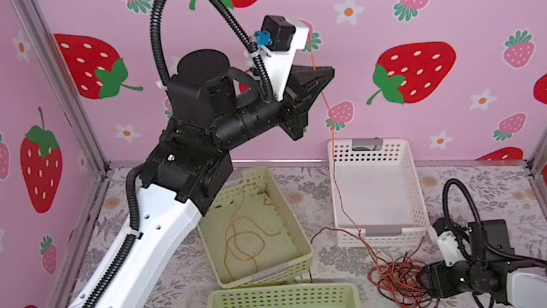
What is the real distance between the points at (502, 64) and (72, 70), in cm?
99.3
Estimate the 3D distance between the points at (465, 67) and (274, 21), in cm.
70.9
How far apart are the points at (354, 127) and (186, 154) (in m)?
0.738
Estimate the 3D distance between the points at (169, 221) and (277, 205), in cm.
64.3
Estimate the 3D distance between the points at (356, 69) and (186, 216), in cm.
70.6
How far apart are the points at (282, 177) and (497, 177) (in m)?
0.573
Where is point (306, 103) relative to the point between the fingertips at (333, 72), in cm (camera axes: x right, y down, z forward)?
-3.8, 5.8, -6.6
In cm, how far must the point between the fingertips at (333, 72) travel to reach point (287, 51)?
11.2
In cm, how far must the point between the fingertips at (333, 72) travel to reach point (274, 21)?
14.1
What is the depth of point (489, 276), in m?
0.716
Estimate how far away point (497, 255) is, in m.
0.759
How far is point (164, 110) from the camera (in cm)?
114.3
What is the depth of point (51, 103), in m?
1.051
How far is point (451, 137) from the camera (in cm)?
121.9
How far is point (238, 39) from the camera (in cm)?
50.7
